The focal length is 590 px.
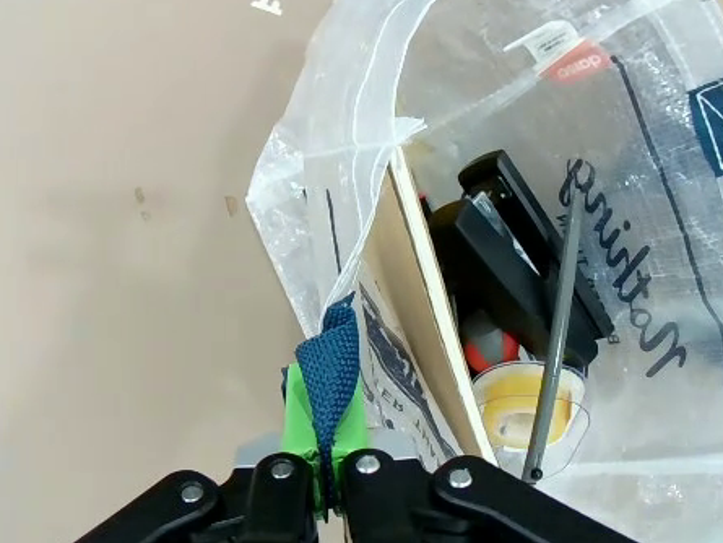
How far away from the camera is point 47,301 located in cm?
34.4

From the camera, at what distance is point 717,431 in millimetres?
262

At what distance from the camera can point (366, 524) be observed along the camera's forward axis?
0.301ft

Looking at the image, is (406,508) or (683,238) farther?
(683,238)

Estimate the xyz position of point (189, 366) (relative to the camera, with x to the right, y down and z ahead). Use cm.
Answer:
(-10.9, 6.1, 36.2)

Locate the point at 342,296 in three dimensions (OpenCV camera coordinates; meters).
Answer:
(-0.004, 0.006, 0.136)

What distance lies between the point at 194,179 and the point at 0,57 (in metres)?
0.17

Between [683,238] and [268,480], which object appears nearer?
[268,480]

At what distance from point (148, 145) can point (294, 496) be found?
0.31 meters

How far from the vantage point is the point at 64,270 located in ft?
1.13

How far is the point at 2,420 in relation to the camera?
0.34 metres

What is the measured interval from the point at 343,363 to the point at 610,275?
205mm

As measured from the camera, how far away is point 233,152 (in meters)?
0.36

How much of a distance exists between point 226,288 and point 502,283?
178 mm

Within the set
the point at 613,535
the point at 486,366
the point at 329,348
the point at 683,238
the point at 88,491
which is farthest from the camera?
the point at 88,491

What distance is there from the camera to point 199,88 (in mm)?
358

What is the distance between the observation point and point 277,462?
0.11 m

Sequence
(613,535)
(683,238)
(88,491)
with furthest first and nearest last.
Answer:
(88,491), (683,238), (613,535)

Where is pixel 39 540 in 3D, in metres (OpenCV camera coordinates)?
(-0.226, 0.193, 0.343)

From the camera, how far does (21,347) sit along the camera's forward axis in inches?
13.43

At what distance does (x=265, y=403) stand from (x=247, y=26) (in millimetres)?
248

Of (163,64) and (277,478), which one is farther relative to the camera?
(163,64)

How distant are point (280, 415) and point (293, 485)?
0.917ft
